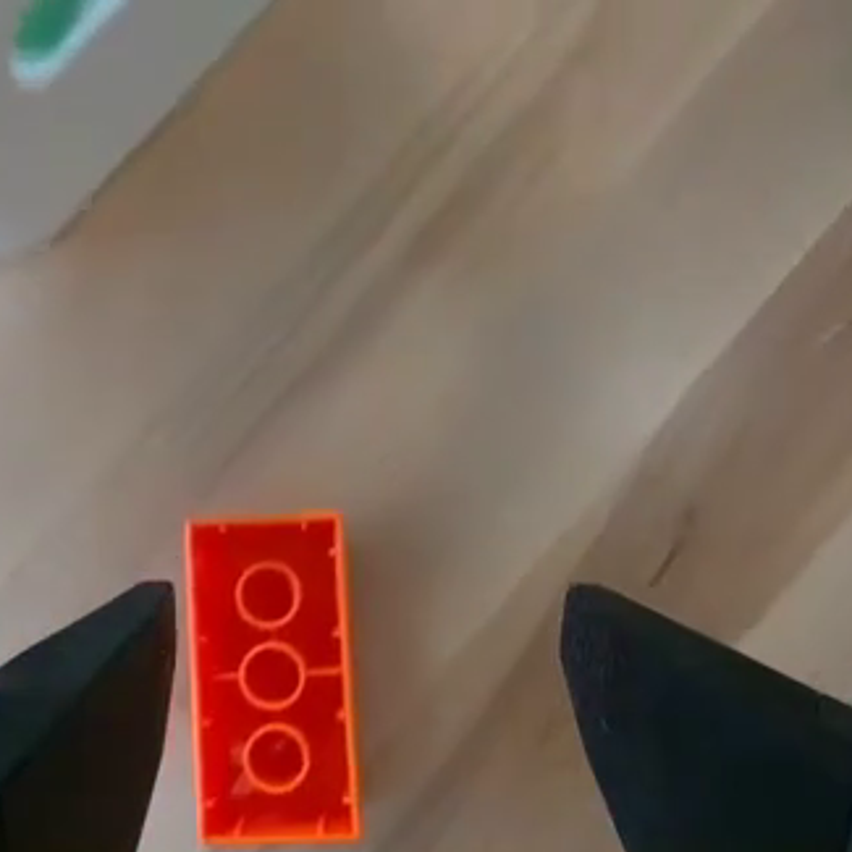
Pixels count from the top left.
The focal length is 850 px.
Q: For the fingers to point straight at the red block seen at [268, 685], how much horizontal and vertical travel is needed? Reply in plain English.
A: 18 millimetres left and 42 millimetres down should do it.
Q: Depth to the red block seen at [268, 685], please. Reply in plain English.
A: Looks like 171 millimetres.
